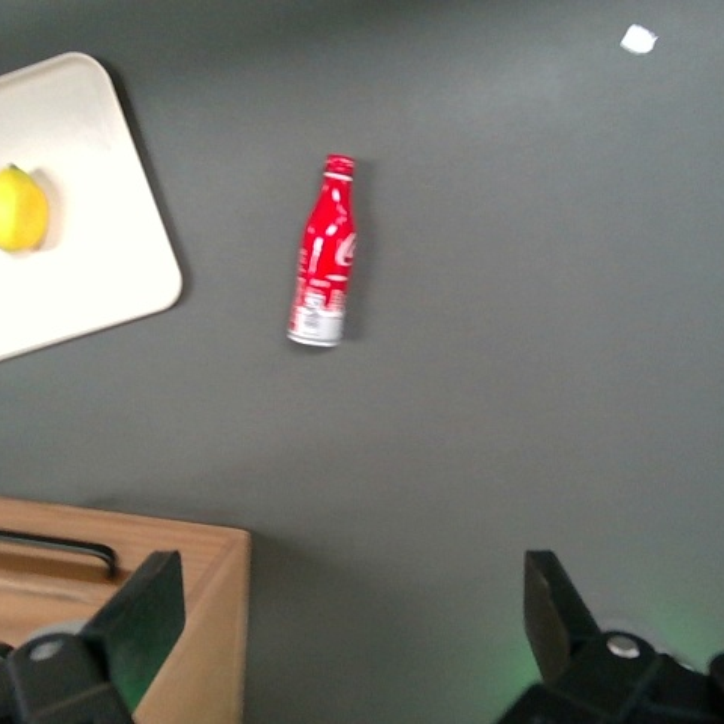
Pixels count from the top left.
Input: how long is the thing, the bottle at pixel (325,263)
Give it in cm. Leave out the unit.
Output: 18.7
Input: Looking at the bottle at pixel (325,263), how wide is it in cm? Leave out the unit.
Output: 5.2
